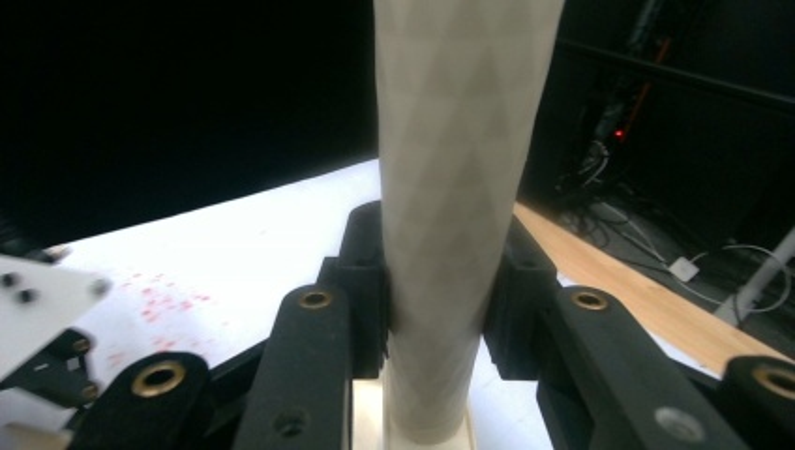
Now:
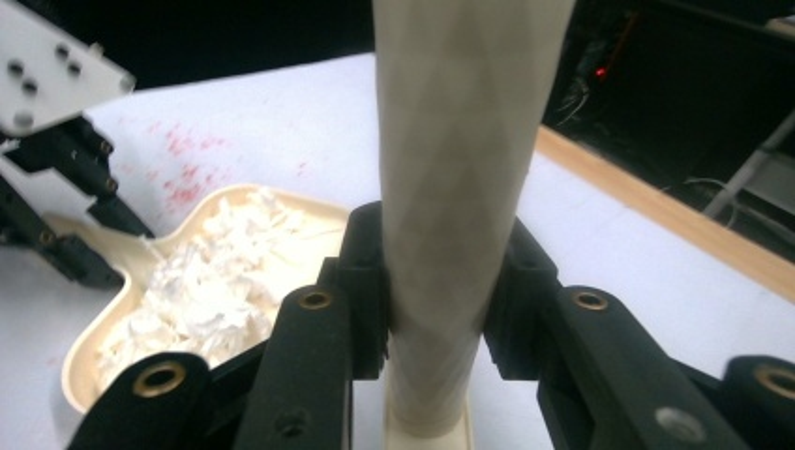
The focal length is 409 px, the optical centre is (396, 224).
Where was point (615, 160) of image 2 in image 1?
[643, 222]
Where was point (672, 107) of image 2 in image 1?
[700, 169]
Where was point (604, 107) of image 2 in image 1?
[626, 168]
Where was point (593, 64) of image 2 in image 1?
[611, 127]
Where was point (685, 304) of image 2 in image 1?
out of view
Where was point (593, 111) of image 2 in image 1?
[615, 172]
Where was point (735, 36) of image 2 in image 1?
[774, 109]
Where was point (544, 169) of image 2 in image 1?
hidden
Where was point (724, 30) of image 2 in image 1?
[760, 104]
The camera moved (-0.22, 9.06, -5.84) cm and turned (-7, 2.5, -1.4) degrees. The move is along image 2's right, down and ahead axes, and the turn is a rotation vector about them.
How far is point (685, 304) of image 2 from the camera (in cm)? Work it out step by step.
Match in image 1: out of view, so can't triangulate
Estimated depth ≈ 29.8 cm
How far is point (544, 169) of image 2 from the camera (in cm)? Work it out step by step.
Match in image 1: hidden, so can't triangulate
Estimated depth ≈ 41.2 cm
